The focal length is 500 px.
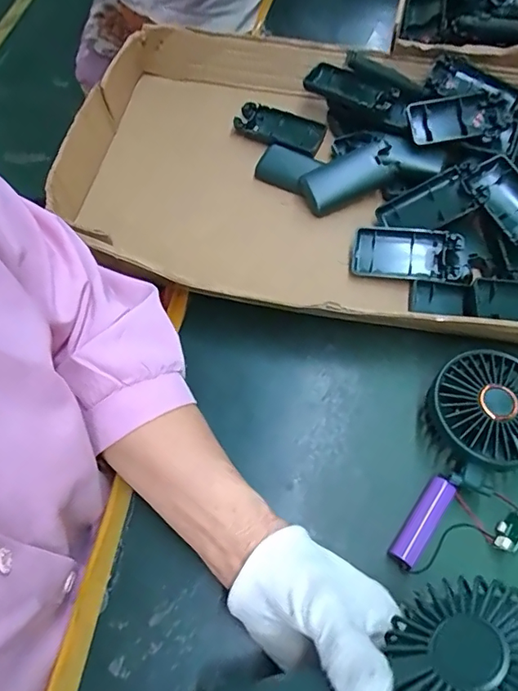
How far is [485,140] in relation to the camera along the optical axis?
1.583 feet

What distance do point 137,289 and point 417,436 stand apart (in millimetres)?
249

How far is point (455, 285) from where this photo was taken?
431mm

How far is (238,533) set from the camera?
306mm

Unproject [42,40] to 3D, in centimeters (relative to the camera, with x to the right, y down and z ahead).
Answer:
(-76.0, -107.3, 175.4)

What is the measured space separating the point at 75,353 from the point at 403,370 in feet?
0.839

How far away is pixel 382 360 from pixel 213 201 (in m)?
0.254

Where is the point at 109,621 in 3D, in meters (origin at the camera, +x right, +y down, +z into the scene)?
(-0.099, 0.183, 0.330)

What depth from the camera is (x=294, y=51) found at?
1.743 feet

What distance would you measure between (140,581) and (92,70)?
0.914 metres

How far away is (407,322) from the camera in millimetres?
396

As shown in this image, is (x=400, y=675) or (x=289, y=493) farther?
(x=289, y=493)

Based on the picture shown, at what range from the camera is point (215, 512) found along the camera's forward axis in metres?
0.313

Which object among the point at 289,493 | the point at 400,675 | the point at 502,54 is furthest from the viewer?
the point at 502,54

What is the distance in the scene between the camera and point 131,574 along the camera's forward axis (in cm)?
34.4

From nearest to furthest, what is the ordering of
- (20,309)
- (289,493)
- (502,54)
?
1. (20,309)
2. (289,493)
3. (502,54)

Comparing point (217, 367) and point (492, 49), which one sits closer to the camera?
point (217, 367)

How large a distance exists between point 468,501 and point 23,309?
1.080 ft

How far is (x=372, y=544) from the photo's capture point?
13.80 inches

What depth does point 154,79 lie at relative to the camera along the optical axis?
56.1 centimetres

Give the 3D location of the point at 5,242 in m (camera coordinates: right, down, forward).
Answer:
(-0.140, -0.057, 0.275)

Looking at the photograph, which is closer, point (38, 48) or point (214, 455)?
point (214, 455)

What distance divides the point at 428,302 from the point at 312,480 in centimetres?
18.5
